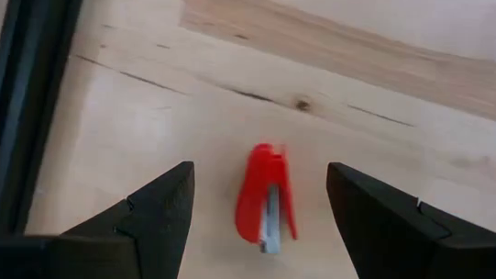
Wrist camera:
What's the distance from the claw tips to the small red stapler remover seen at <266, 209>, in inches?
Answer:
1.1 in.
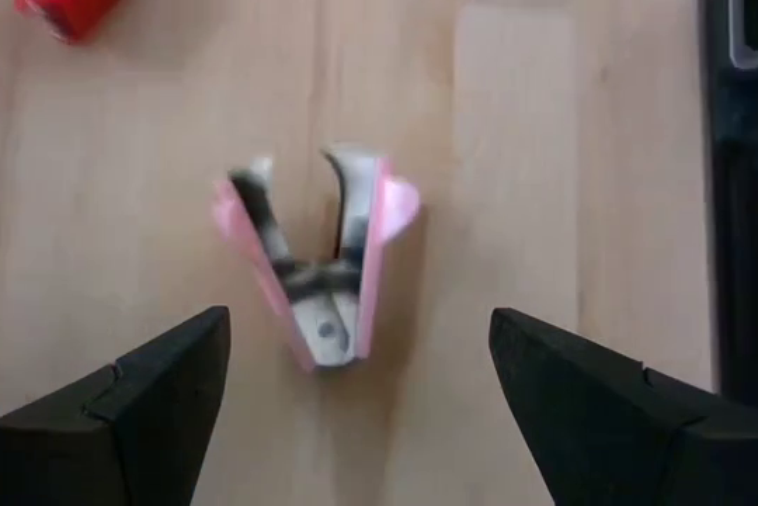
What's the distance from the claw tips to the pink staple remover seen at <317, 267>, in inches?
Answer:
0.8 in.
